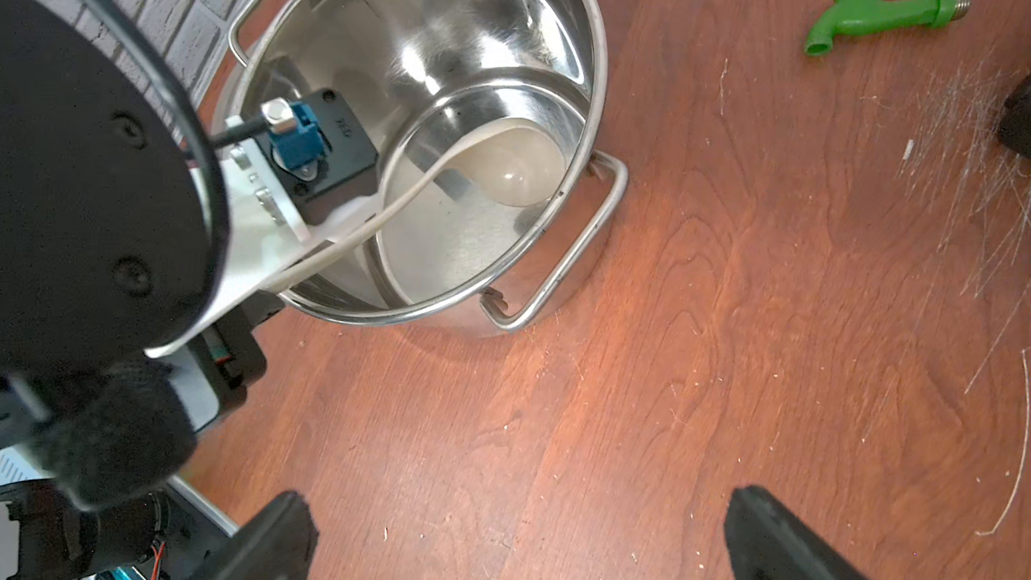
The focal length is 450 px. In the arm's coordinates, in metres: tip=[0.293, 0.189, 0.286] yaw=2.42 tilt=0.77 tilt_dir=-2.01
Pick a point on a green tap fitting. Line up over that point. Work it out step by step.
Green tap fitting: pixel (857, 15)
Going straight down, the gripper lands at: (617, 428)
Gap right in the picture ≈ 0.208 m
Gap up in the picture ≈ 0.301 m
Picture right, in the arm's axes = (cos(yaw), sin(yaw)) = (cos(2.42), sin(2.42)) = (-0.751, 0.661)
Picture up, in the arm's axes = (-sin(yaw), cos(yaw)) = (-0.661, -0.751)
Move = gap right * picture right + gap up * picture up = 0.208 * (-0.751, 0.661) + 0.301 * (-0.661, -0.751) = (-0.355, -0.089) m
New position = tip + move = (0.293, 0.189) + (-0.355, -0.089) = (-0.062, 0.100) m
Length of the move = sqrt((-0.355)^2 + (-0.089)^2) = 0.366 m
Already lined up (within 0.02 m)? 0.366 >= 0.02, so no
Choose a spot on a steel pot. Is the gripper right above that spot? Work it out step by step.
Steel pot: pixel (445, 24)
Going straight down, the gripper lands at: (617, 428)
Gap right in the picture ≈ -0.134 m
Gap up in the picture ≈ 0.327 m
Picture right, in the arm's axes = (cos(yaw), sin(yaw)) = (cos(2.42), sin(2.42)) = (-0.751, 0.661)
Picture up, in the arm's axes = (-sin(yaw), cos(yaw)) = (-0.661, -0.751)
Move = gap right * picture right + gap up * picture up = -0.134 * (-0.751, 0.661) + 0.327 * (-0.661, -0.751) = (-0.116, -0.334) m
New position = tip + move = (0.293, 0.189) + (-0.116, -0.334) = (0.177, -0.145) m
Length of the move = sqrt((-0.116)^2 + (-0.334)^2) = 0.354 m
Lined up (within 0.02 m)? 0.354 >= 0.02, so no
